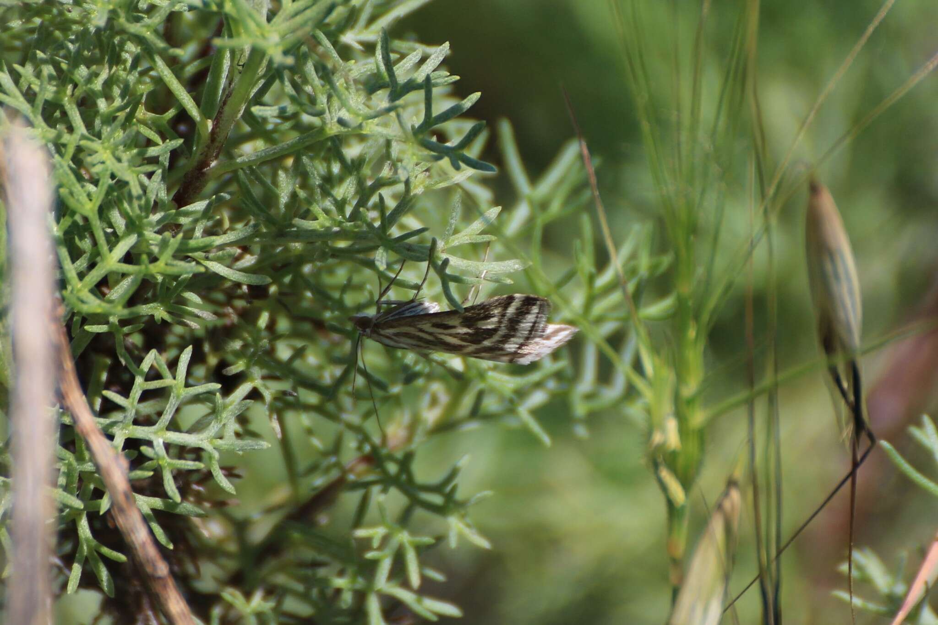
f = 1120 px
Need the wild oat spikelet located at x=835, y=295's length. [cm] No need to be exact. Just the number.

2

